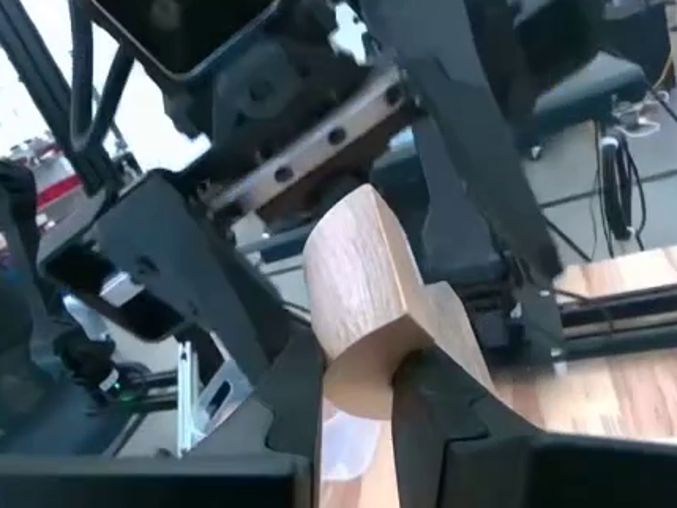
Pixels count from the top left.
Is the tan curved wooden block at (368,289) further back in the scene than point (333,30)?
no
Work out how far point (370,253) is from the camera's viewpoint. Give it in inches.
4in
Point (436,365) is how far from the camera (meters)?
0.09m
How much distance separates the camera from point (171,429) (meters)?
0.68m
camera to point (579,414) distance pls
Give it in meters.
0.47m
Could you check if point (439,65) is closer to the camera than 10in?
yes
